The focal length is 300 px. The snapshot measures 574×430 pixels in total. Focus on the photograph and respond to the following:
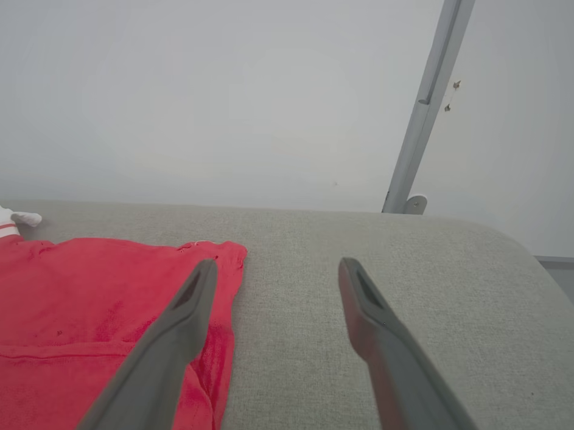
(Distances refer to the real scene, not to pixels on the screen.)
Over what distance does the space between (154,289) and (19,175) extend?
0.519 m

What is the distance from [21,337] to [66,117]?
41.1cm

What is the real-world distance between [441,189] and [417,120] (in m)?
0.197

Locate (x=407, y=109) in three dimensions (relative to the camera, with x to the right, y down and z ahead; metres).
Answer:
(0.201, -0.176, 0.507)

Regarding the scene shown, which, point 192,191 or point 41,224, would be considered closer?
point 41,224

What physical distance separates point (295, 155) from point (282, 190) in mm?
81

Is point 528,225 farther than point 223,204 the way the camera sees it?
Yes

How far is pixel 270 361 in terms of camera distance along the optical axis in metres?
0.241

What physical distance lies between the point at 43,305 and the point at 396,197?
62.4 centimetres

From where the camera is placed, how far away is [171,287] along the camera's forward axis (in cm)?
27.7

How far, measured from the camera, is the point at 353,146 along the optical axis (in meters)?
0.547

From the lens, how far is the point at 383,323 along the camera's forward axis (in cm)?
7.8

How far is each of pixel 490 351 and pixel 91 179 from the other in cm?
67.5

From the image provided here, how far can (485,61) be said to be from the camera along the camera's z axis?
526 millimetres

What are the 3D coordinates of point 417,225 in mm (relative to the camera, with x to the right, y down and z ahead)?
(178, 14, 415)

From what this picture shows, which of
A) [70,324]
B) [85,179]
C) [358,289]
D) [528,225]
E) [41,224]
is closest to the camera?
[358,289]

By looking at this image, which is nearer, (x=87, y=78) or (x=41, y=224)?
(x=41, y=224)

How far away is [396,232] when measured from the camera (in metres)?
0.396

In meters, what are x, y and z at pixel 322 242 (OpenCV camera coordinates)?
(0.042, 0.033, 0.362)

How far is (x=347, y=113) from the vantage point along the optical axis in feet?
1.674

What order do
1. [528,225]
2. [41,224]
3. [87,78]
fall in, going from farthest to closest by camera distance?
1. [528,225]
2. [87,78]
3. [41,224]

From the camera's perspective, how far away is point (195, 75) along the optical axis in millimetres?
464

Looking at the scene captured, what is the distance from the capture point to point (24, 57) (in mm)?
432
